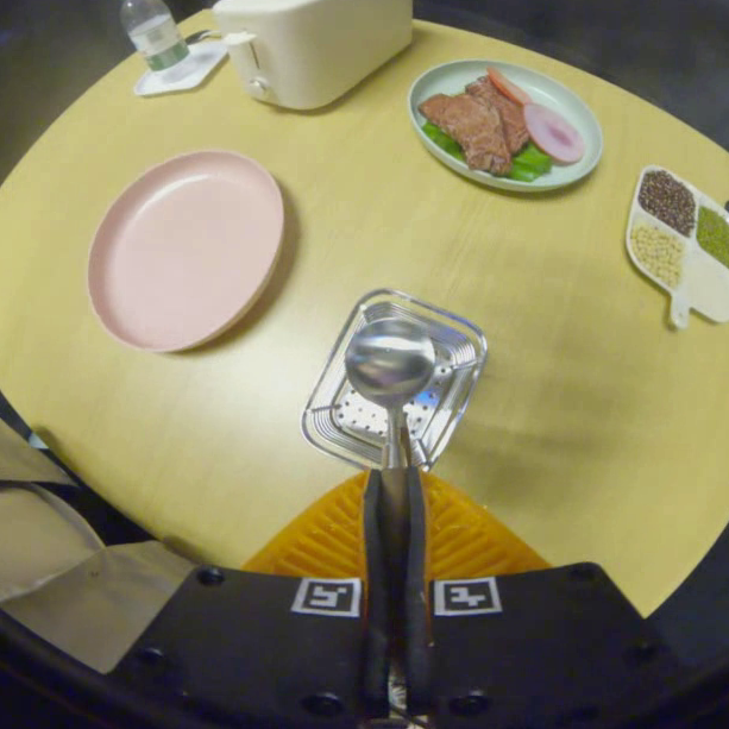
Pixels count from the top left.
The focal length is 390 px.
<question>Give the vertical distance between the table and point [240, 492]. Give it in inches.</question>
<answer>Approx. 0.0 inches.</answer>
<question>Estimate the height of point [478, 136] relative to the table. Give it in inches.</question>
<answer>Approx. 1.8 inches.</answer>
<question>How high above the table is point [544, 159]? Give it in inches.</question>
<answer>Approx. 0.9 inches.</answer>
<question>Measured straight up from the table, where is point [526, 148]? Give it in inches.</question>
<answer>Approx. 0.9 inches.</answer>
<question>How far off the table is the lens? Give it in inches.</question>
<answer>Approx. 11.9 inches.</answer>
